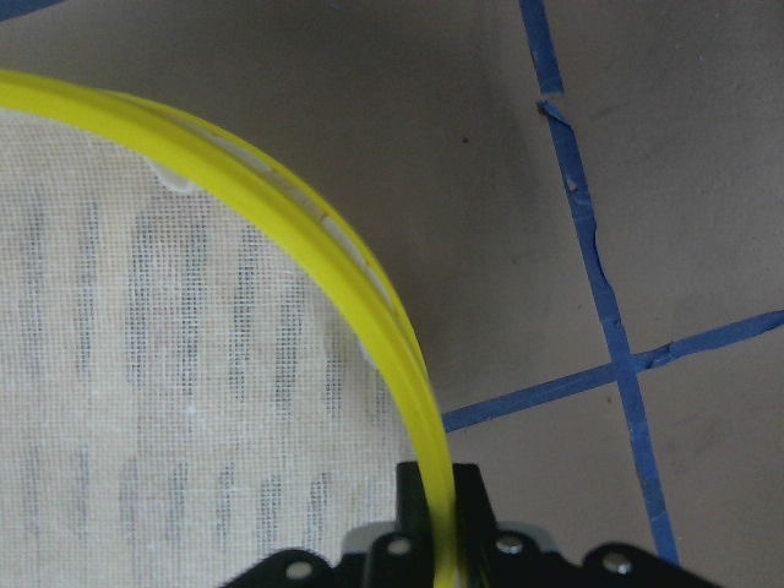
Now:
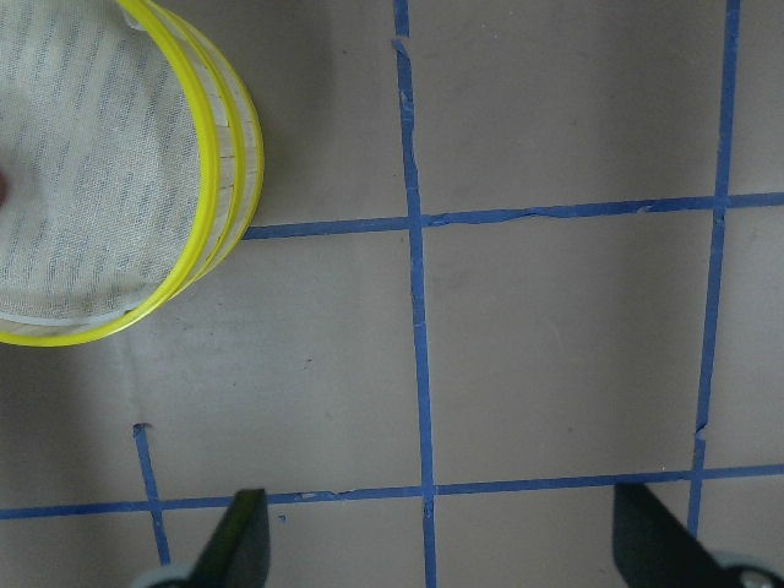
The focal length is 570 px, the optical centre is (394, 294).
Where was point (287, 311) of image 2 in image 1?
hidden
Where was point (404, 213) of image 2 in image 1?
[606, 359]
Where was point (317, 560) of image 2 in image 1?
out of view
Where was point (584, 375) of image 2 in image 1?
out of view
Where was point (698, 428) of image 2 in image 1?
out of view
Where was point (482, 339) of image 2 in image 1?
[757, 514]
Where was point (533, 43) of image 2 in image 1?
[759, 54]
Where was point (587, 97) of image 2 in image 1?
out of view
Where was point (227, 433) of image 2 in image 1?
out of view
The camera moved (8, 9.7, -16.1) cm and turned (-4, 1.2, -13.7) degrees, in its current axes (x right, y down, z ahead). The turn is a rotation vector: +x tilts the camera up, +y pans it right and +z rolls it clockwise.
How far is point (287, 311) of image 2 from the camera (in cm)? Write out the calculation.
In image 1: hidden, so can't triangulate
Depth: about 46.1 cm
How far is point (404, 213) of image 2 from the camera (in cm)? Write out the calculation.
In image 1: (606, 359)
Lens distortion: small
Corrected for the turn = (606, 359) rotated by (4, -1.2, 13.7) degrees = (575, 365)
Parallax in x = 575 - 404 = 171 px
Pixels from centre = 575 - 394 = 181 px
Depth = (focal length * move right - pixels from centre * move ahead) / parallax = (570 * 8 - 181 * (-16.1)) / 171 = (4560 - (-2914.1)) / 171 = 7474.1 / 171 = 43.7 cm
